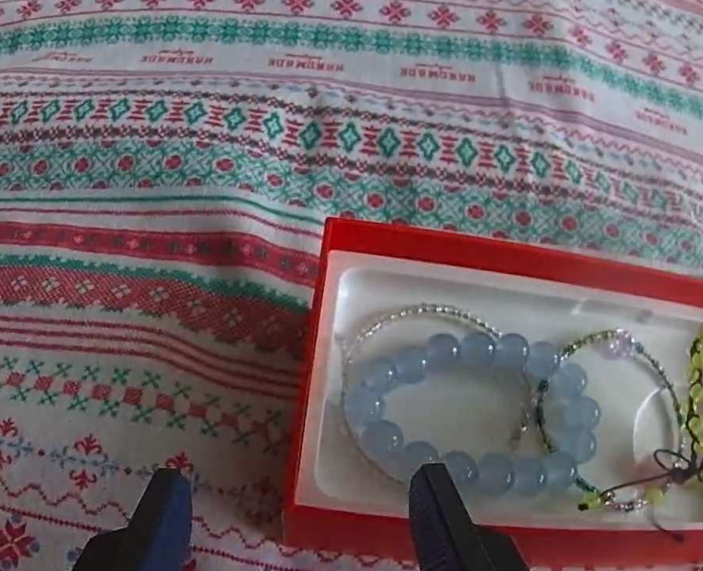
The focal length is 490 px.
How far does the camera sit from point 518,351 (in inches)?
7.03

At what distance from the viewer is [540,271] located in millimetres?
195

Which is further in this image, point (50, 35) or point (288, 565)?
point (50, 35)

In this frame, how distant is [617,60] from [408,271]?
0.246 metres

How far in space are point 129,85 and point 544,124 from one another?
21.5 centimetres

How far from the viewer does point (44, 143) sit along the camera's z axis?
0.241 metres

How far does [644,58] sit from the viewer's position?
328mm

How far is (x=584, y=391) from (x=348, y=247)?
3.67 inches

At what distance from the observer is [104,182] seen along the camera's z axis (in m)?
0.236

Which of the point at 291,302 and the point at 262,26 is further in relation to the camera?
the point at 262,26

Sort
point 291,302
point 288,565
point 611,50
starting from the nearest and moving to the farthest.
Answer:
point 288,565
point 291,302
point 611,50

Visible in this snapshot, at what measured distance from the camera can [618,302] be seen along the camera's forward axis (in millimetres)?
196

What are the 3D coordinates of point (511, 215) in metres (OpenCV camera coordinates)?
(0.072, -0.032, 0.253)

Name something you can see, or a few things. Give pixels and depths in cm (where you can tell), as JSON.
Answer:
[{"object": "patterned bedspread", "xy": [117, 170], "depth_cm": 23.7}, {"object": "red box", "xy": [305, 390], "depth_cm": 15.0}, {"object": "blue bead bracelet", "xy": [471, 413]}]

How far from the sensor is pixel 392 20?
0.322 m

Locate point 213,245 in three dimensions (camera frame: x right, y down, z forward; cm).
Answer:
(-5.5, -1.6, 22.7)

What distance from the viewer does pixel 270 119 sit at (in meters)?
0.260

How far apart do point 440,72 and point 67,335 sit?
236 mm
